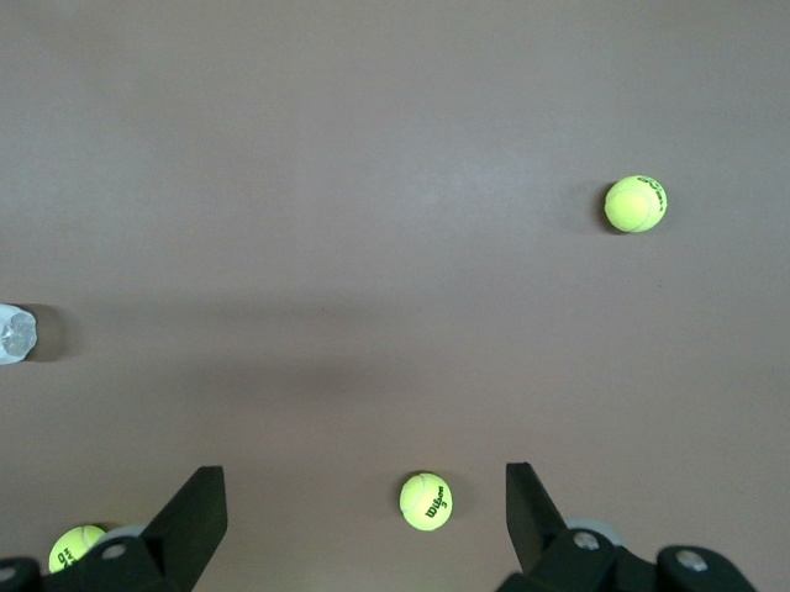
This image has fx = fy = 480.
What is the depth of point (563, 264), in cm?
61.4
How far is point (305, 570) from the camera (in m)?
0.67
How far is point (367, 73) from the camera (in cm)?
57.7
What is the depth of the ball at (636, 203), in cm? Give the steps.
True size: about 6.6 cm
Endpoints: (636, 175), (636, 232)
Size in the image = 232 - 175 = 57 px
Distance = focal length * true size / size in the image = 480 * 6.6 / 57 = 55.6 cm
